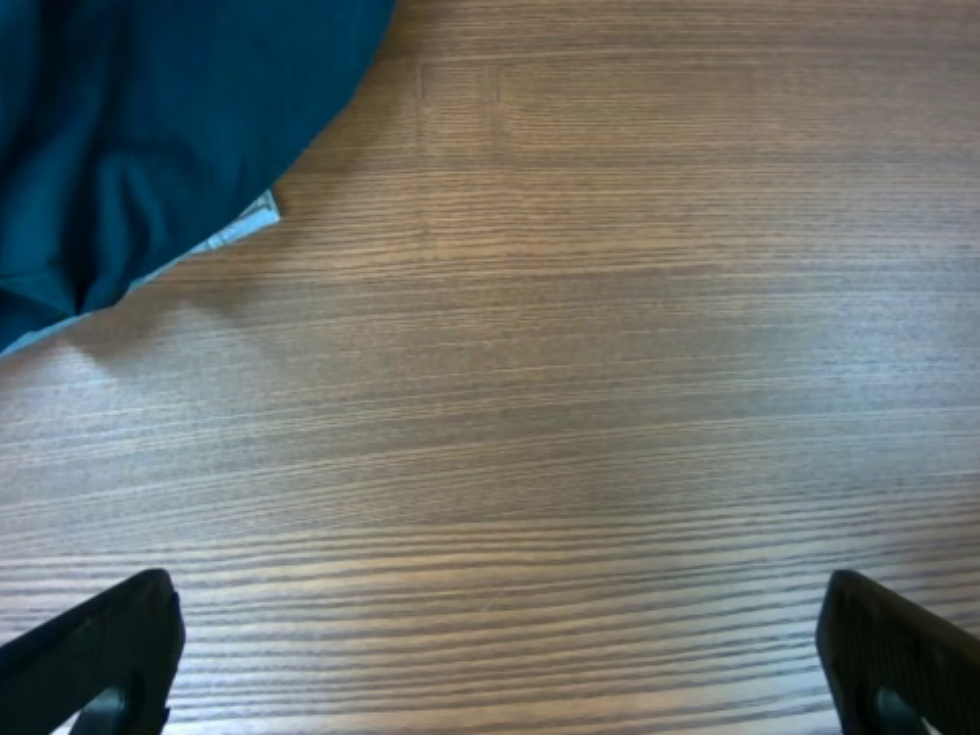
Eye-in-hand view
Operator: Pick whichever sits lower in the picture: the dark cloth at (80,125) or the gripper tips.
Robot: the gripper tips
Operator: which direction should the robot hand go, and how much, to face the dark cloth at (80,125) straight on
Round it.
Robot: 14 cm to the left, 5 cm up
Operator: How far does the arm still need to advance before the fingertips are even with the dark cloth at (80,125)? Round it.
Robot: 15 cm
